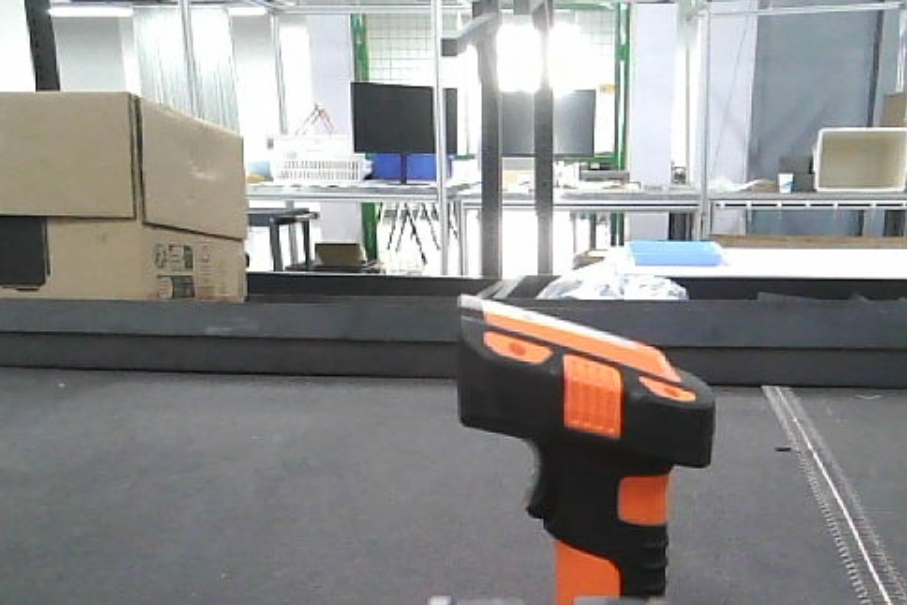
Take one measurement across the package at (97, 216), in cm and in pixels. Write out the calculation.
True size ≈ 21.5 cm
Opposite edges: (96, 296), (99, 94)
Size in the image = √((99 - 96)² + (296 - 94)²) = 202 px
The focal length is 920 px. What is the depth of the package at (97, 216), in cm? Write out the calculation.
Depth = focal length × true size / size in the image = 920 × 21.5 / 202 = 97.9 cm
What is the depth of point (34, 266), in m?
1.03
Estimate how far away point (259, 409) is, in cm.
88.4
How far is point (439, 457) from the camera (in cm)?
74.6
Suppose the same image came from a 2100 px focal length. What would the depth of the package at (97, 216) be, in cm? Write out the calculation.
Depth = focal length × true size / size in the image = 2100 × 21.5 / 202 = 223.5 cm
